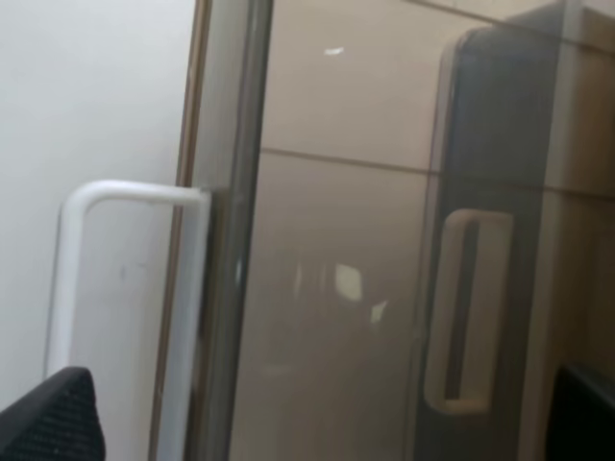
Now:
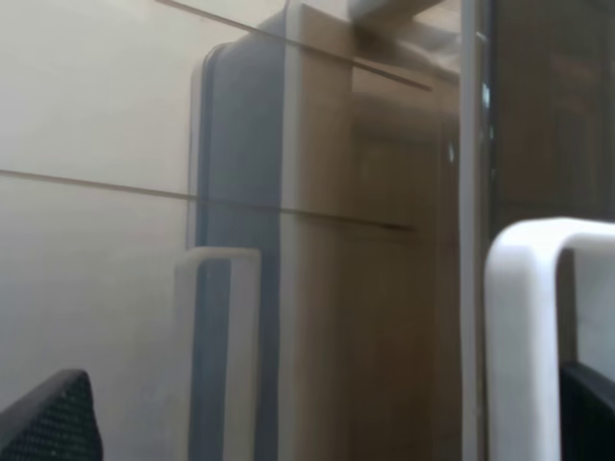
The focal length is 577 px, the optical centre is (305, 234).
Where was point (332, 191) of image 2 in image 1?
[596, 174]
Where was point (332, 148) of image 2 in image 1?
[600, 135]
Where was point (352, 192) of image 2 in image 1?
[613, 176]
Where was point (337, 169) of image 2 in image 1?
[603, 155]
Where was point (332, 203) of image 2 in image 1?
[596, 184]
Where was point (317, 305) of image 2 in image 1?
[574, 274]
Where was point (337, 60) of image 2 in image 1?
[611, 57]
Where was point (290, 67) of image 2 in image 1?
[569, 63]
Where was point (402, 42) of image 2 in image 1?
out of view
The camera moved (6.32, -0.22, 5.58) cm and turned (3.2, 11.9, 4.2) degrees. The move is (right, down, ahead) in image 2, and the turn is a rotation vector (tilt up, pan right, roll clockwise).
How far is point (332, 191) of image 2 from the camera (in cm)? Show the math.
In image 1: (596, 174)
Lens distortion: small
Without the rotation = (596, 174) rotated by (-3.2, -11.9, -4.2) degrees = (454, 195)
Disparity in x = 454 - 332 = 122 px
Pixels from centre = 454 - 305 = 149 px
Depth = (focal length · move right - pixels from centre · move ahead) / disparity = (577 · 6.32 - 149 · 5.58) / 122 = (3646.64 - 831.42) / 122 = 2815.22 / 122 = 23.1 cm
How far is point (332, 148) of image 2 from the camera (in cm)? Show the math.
In image 1: (600, 135)
Lens distortion: small
Without the rotation = (600, 135) rotated by (-3.2, -11.9, -4.2) degrees = (454, 159)
Disparity in x = 454 - 332 = 122 px
Pixels from centre = 454 - 305 = 149 px
Depth = (focal length · move right - pixels from centre · move ahead) / disparity = (577 · 6.32 - 149 · 5.58) / 122 = (3646.64 - 831.42) / 122 = 2815.22 / 122 = 23.1 cm
